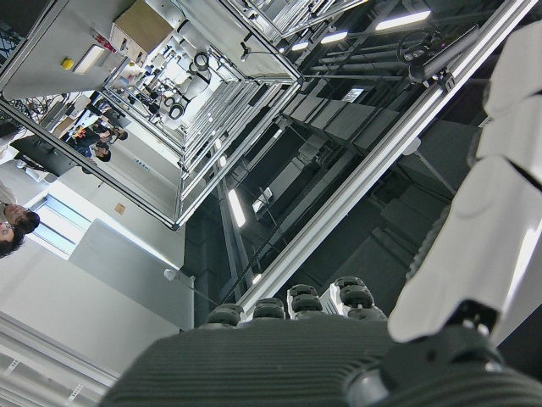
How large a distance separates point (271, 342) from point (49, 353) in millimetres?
573

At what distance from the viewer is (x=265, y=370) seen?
85 millimetres

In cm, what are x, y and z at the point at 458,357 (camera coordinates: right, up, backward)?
(3.5, -2.8, -7.3)

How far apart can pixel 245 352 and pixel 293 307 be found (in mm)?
133

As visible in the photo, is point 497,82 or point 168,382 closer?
point 168,382

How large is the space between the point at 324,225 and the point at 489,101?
0.538 m

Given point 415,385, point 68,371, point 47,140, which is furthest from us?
point 47,140

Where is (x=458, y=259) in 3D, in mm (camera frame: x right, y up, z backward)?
(39, -11, -83)

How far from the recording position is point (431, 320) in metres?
0.081

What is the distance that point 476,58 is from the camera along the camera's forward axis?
2.156ft

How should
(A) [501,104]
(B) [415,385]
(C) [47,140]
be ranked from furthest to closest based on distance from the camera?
(C) [47,140] > (A) [501,104] > (B) [415,385]

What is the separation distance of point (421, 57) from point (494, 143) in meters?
0.540

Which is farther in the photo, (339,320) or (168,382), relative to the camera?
(339,320)

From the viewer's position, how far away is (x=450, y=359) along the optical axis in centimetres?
7.3

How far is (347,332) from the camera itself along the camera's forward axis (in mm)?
98

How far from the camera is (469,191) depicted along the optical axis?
0.296 feet

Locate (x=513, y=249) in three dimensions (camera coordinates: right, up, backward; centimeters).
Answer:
(4.9, -0.9, -8.0)

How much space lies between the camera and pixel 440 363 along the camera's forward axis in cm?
7.3

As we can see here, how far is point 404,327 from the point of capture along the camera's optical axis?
0.086 m

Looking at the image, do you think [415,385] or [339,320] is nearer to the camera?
[415,385]

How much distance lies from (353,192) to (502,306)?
59.8cm

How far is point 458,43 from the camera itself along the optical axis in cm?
57.7
